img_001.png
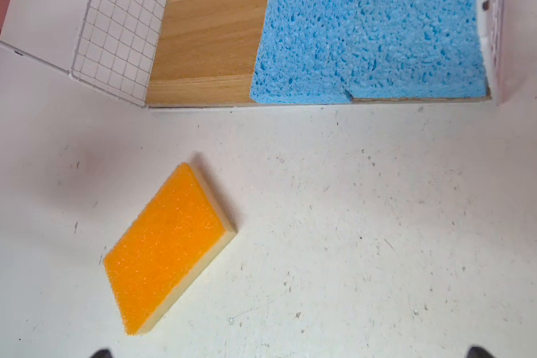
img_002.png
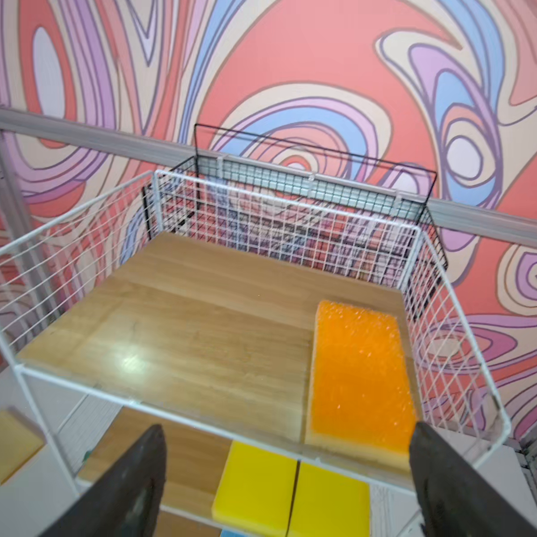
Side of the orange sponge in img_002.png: right.
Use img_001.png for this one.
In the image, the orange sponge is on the left.
